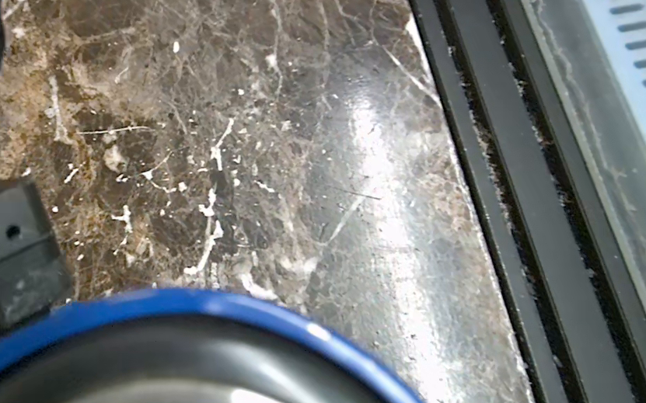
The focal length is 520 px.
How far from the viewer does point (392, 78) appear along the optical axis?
1.083 ft

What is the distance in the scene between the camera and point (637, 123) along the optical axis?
1.113 ft

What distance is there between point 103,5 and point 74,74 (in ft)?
0.164

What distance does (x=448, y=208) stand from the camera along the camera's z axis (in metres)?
0.313

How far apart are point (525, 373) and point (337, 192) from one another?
0.394ft

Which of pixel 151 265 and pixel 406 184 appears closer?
pixel 151 265

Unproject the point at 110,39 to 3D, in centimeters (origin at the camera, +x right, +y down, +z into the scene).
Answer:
(-13.3, -9.7, 30.8)

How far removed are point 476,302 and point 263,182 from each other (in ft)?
0.399

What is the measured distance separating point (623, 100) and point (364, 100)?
0.441ft

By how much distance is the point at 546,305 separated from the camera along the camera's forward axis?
309 mm

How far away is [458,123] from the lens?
329mm

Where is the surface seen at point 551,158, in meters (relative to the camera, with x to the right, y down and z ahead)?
(0.117, -0.022, 0.336)

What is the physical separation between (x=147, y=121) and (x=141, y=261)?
0.080 meters

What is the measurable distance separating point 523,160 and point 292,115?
0.409ft

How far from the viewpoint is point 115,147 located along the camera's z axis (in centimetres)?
28.8

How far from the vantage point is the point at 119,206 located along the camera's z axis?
0.279m

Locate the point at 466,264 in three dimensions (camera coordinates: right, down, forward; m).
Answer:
(0.068, 0.030, 0.306)

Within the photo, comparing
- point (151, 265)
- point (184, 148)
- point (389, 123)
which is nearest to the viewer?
point (151, 265)

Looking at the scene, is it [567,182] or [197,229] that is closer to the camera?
[197,229]

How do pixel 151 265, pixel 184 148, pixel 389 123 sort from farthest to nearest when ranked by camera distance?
pixel 389 123, pixel 184 148, pixel 151 265

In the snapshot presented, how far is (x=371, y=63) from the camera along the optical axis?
1.086 feet

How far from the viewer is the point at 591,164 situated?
1.079 ft

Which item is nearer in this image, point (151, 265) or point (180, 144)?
point (151, 265)
